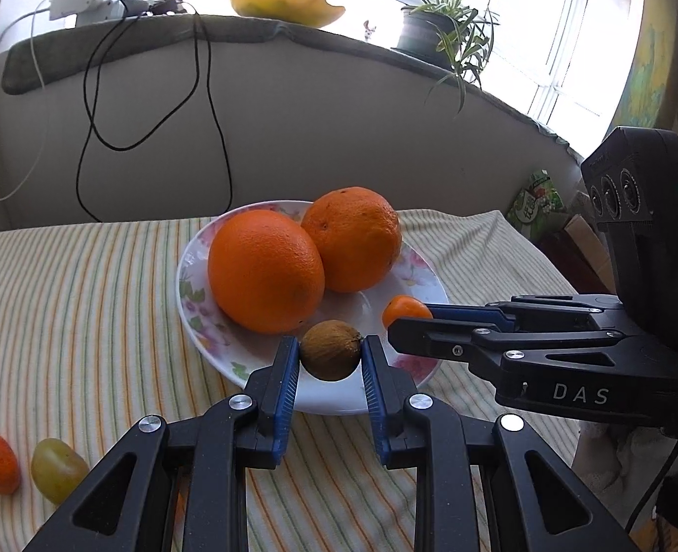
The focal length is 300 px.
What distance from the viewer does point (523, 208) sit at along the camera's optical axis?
72.9cm

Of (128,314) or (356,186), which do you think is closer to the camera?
(128,314)

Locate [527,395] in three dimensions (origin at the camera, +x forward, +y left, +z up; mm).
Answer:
(79, -62, -39)

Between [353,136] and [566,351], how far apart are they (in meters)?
0.466

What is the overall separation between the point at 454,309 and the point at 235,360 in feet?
0.387

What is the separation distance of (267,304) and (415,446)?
0.102m

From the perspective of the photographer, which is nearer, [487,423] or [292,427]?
[487,423]

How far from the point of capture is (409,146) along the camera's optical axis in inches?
20.33

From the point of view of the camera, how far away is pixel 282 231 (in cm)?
15.6

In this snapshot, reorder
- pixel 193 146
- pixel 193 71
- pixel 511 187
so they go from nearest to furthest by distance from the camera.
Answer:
pixel 193 71, pixel 193 146, pixel 511 187

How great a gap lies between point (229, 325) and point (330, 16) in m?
0.463

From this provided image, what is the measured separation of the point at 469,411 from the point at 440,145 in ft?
1.695

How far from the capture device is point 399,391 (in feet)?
0.284

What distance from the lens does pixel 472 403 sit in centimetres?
18.2

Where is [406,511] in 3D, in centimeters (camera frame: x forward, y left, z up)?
(11.9, -3.6, -12.2)

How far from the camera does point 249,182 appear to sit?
0.456m

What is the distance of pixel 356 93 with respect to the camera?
1.343ft

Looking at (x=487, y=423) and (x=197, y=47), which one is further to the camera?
(x=197, y=47)

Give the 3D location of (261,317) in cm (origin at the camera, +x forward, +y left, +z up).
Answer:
(15.0, 3.9, -2.1)

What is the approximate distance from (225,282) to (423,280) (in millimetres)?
142

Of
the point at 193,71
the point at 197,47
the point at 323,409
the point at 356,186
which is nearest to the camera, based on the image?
the point at 323,409

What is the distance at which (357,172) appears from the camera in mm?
520

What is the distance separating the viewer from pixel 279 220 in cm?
16.1
